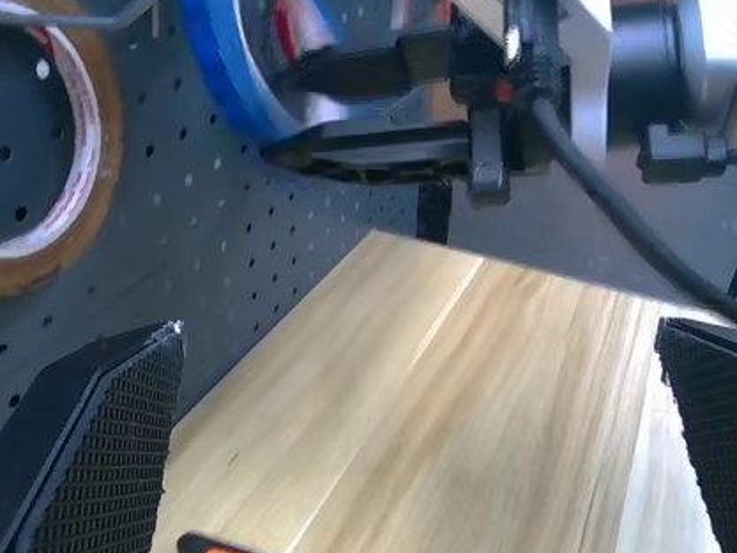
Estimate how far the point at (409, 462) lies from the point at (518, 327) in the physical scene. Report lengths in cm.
roughly 14.9 centimeters
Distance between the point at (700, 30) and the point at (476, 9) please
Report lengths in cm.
roughly 8.7 centimeters
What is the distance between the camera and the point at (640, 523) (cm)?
roughly 34.4 centimeters
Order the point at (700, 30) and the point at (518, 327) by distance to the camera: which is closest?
the point at (700, 30)
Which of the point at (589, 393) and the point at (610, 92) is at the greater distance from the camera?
the point at (589, 393)
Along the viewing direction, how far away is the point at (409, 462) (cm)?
roughly 37.2 centimeters
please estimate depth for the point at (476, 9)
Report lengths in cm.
roughly 18.9 centimeters
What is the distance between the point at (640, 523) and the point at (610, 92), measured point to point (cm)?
roughly 22.3 centimeters
